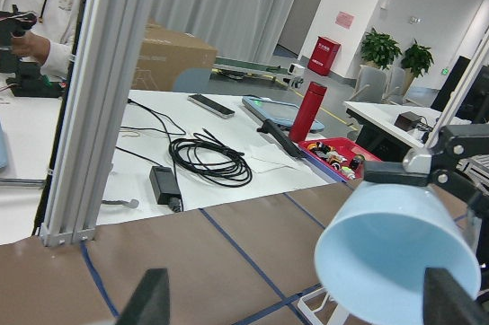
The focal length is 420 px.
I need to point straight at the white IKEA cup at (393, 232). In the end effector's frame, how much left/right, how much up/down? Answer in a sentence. To line the gripper up with the white IKEA cup at (393, 232) in its own frame, it should move 2.6 inches right and 0.9 inches down.
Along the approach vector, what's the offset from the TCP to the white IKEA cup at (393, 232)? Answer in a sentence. In the pointing direction, the distance still to close between the jaws and the white IKEA cup at (393, 232) is 4.1 inches.
